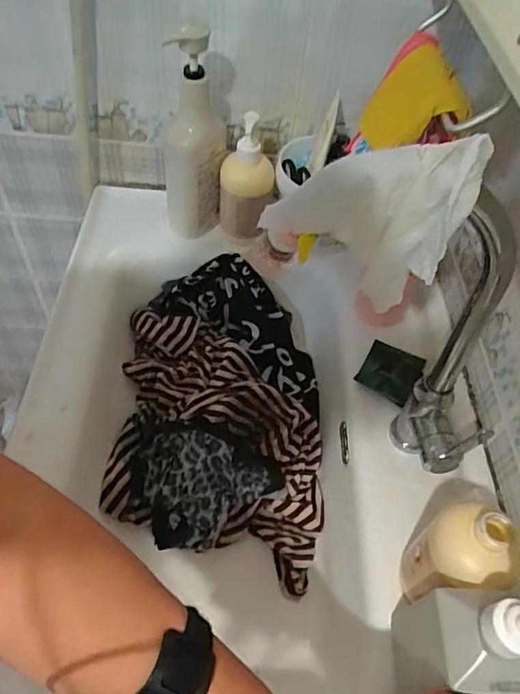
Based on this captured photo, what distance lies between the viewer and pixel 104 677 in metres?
0.291

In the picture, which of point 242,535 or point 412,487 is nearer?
point 412,487

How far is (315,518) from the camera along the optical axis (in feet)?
2.082

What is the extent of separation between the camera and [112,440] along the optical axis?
617 mm

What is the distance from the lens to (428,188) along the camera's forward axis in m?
0.345

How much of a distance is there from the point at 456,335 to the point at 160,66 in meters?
0.496

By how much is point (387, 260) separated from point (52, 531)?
28.6cm

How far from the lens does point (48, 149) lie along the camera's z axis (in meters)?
0.804

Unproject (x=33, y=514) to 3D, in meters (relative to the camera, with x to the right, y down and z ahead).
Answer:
(-0.126, 0.093, 0.288)

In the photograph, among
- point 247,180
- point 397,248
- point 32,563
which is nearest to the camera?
point 32,563

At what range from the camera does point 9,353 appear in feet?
3.971

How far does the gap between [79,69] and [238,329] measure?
0.420 meters

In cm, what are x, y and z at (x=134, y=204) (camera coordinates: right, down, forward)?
(-19.6, -22.2, 80.8)

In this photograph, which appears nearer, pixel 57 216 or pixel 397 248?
pixel 397 248

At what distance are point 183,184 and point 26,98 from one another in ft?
0.810

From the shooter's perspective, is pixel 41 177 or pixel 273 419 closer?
pixel 273 419

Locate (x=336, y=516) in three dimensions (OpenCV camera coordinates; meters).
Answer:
(0.098, 0.215, 0.659)

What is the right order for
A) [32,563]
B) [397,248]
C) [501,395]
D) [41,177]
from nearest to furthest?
1. [32,563]
2. [397,248]
3. [501,395]
4. [41,177]

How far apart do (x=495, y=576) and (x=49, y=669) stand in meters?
0.303

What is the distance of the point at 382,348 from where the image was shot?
65.0 centimetres

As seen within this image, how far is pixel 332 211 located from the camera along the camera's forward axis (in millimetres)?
400

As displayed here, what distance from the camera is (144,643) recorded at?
0.984 feet

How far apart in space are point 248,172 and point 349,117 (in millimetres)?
151
